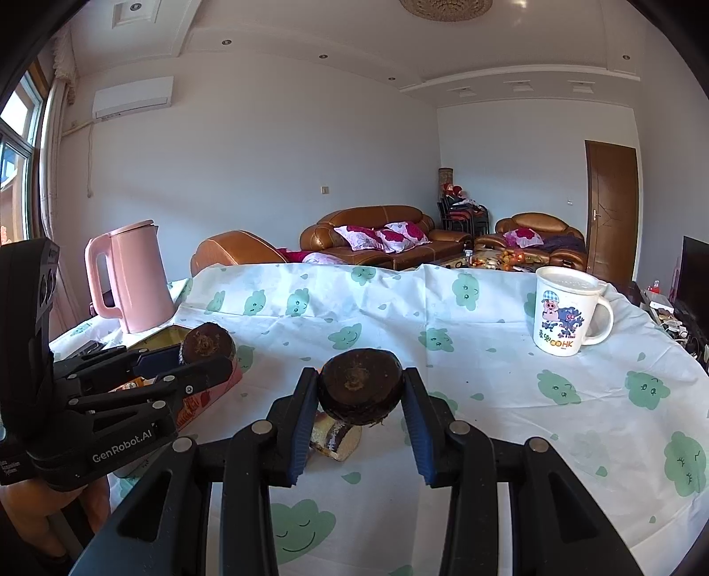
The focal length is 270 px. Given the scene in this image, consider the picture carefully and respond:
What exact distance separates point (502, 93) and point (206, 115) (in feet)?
13.276

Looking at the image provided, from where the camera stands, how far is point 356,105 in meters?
2.889

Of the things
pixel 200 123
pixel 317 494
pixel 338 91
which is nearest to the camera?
pixel 317 494

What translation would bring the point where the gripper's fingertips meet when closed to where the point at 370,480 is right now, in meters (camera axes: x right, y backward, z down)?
(0.008, -0.036, 0.088)

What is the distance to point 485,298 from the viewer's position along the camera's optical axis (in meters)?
0.394

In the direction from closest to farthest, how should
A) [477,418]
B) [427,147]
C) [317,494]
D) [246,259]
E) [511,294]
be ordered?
[317,494]
[477,418]
[511,294]
[246,259]
[427,147]

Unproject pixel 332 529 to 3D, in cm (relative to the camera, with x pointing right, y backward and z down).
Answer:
(-1.6, -12.8, 14.2)

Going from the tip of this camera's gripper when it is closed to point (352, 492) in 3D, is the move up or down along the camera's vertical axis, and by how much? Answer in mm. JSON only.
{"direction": "down", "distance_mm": 93}

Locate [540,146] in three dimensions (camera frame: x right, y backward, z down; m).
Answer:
(2.759, -2.890, -2.393)

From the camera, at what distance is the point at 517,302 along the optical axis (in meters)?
0.374

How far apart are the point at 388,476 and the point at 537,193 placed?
444.2cm

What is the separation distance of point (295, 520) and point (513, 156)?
4.711 m

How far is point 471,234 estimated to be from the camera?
3723 millimetres

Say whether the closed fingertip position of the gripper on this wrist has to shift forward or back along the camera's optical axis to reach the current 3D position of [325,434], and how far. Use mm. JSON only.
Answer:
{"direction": "forward", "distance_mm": 48}

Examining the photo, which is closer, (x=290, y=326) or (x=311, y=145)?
(x=290, y=326)

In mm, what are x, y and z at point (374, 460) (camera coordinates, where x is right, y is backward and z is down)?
(12, -183, 118)

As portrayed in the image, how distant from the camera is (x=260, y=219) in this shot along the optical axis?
2.527 m

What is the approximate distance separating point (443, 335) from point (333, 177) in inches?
121.03

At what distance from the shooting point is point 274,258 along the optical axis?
1388 millimetres

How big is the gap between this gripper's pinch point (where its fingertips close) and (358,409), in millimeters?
29

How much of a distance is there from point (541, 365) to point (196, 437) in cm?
38.0

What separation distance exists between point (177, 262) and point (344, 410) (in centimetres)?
259.1

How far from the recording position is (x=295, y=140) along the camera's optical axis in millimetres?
2530

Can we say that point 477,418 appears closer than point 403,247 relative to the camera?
Yes

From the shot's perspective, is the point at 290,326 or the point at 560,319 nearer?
the point at 560,319

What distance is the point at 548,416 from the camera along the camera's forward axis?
0.631ft

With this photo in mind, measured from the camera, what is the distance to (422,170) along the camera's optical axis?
3.987m
